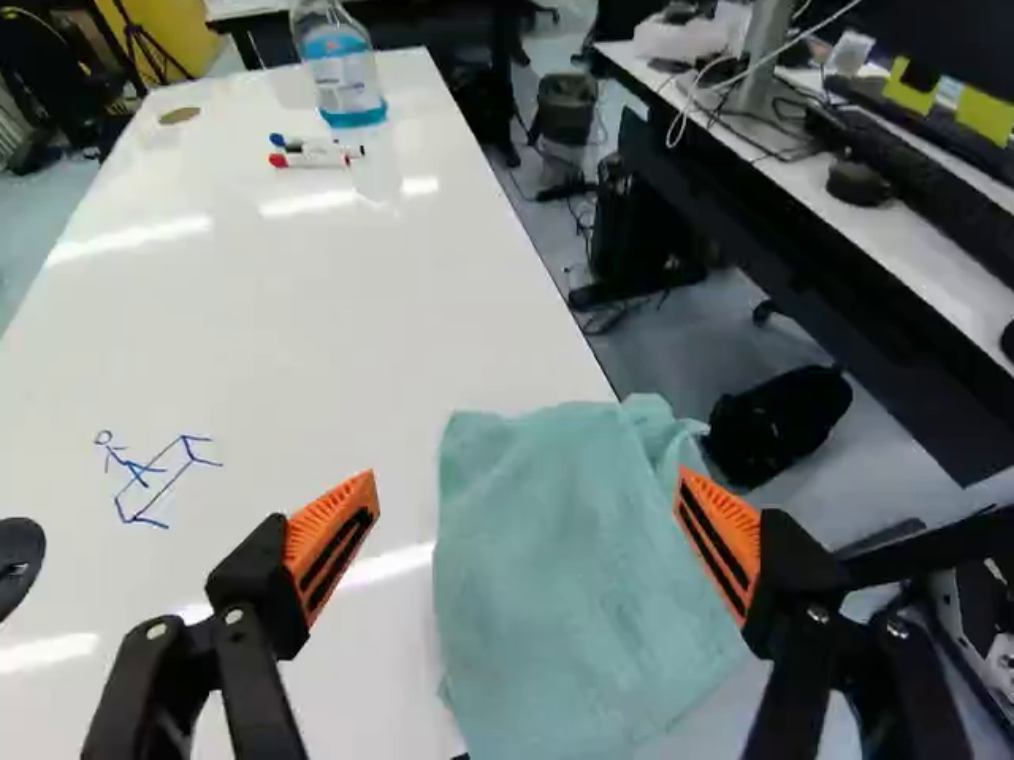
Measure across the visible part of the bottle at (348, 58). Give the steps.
Real size ≈ 9.9 cm
Opposite edges: (310, 68), (373, 52)
Apparent size = sqrt((373 - 310)^2 + (68 - 52)^2) = 65 px
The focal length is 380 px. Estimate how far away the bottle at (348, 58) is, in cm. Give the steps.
Depth = focal length * real size / apparent size = 380 * 9.9 / 65 = 57.9 cm
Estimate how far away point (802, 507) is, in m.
1.073
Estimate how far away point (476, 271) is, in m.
0.432
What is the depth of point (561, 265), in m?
1.633
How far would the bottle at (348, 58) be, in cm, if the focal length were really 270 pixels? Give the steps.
Depth = focal length * real size / apparent size = 270 * 9.9 / 65 = 41.1 cm
